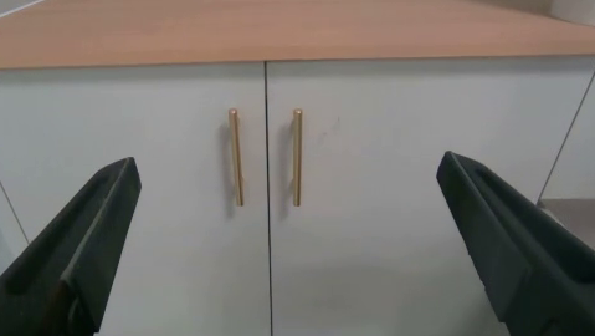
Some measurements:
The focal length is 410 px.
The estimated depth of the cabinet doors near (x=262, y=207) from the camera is 61.0 cm.
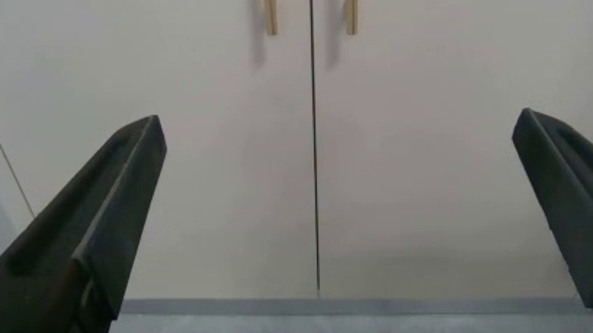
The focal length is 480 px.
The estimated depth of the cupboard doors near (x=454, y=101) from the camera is 54.4 cm.
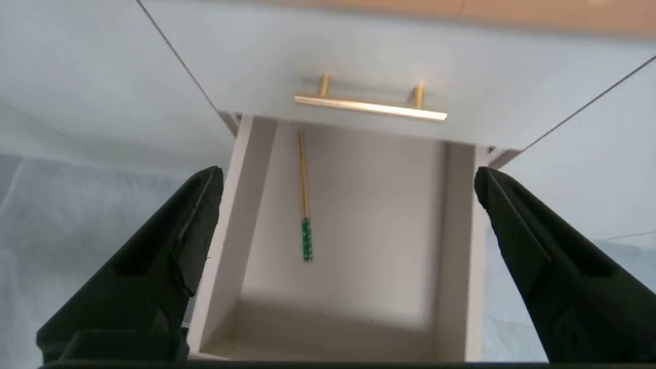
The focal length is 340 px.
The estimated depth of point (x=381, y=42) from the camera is 24.7 cm.
